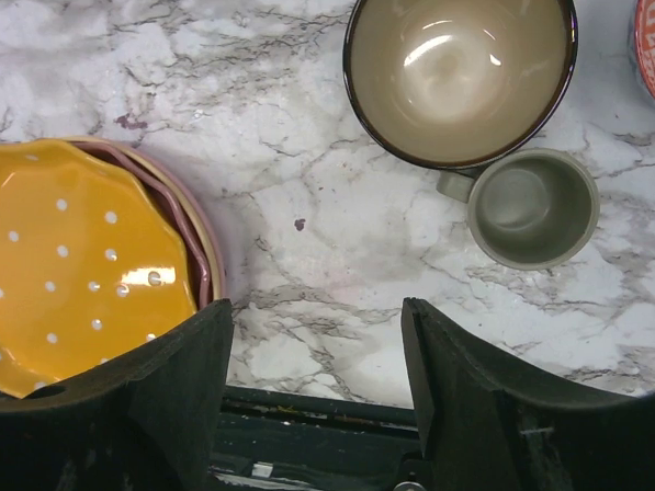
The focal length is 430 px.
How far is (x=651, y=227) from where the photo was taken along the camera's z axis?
0.266 meters

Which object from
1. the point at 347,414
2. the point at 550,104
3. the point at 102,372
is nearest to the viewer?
the point at 102,372

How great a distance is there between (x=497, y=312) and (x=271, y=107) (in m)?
0.212

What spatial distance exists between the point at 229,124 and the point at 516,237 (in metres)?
0.207

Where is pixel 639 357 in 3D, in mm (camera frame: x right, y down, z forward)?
(214, 77, 287)

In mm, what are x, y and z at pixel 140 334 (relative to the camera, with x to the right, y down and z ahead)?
(-131, 63, 302)

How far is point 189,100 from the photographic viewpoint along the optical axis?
0.307 metres

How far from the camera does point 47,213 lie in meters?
0.292

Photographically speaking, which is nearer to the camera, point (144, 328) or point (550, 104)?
point (550, 104)

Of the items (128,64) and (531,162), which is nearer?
(531,162)

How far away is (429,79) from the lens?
0.263m

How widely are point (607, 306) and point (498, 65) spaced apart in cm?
17.4

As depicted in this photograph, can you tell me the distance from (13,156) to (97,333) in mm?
129

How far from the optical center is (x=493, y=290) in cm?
29.5

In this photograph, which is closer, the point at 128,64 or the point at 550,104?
the point at 550,104

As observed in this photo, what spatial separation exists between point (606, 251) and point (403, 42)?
0.186m

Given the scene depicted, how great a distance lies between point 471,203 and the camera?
0.770ft

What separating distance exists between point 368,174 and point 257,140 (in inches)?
3.21

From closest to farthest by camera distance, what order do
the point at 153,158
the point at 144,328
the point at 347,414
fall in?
the point at 144,328 < the point at 153,158 < the point at 347,414

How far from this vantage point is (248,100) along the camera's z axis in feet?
0.979

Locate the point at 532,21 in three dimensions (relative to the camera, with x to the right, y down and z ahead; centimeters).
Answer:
(10.4, -11.4, 21.6)

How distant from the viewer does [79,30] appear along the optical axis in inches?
12.22

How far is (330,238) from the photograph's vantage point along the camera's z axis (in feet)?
1.016
